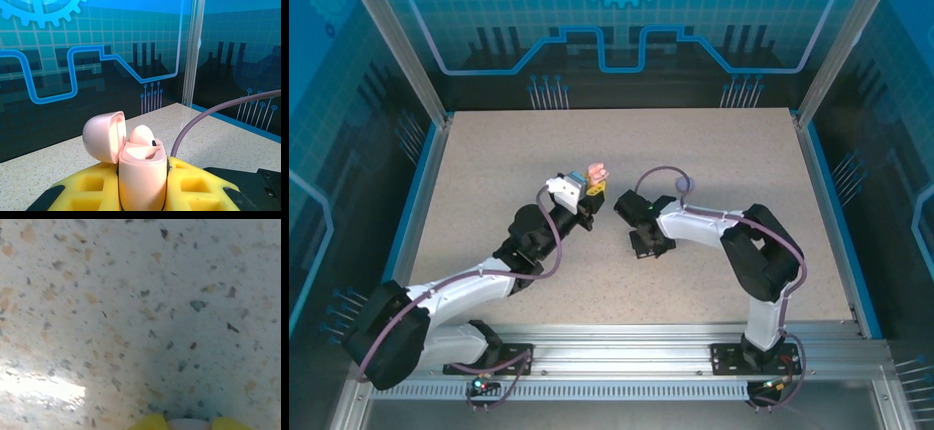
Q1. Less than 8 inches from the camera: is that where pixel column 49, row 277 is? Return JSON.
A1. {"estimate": true}

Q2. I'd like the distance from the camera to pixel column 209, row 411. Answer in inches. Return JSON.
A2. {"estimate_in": 3.7}

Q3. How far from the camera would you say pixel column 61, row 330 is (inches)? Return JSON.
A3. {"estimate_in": 3.6}

